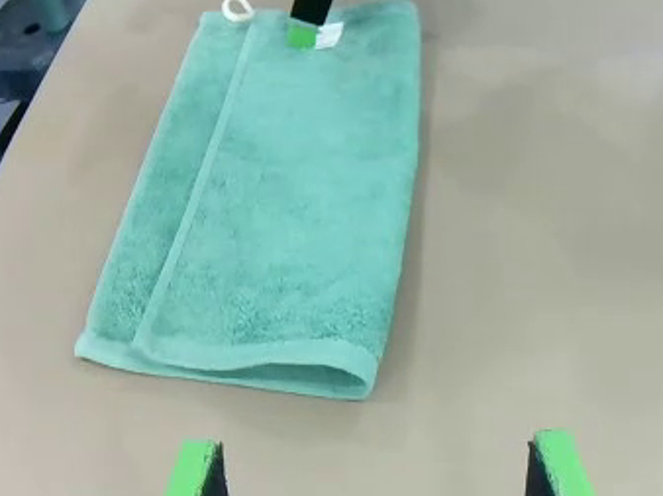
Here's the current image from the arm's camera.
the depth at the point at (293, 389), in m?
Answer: 0.40 meters
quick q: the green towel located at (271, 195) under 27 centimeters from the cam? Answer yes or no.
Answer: no
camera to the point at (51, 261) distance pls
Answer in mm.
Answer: 461 millimeters
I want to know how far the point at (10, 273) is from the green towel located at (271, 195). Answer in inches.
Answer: 7 inches
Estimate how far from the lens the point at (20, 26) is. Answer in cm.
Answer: 139 centimeters
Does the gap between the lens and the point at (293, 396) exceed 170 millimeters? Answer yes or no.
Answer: yes
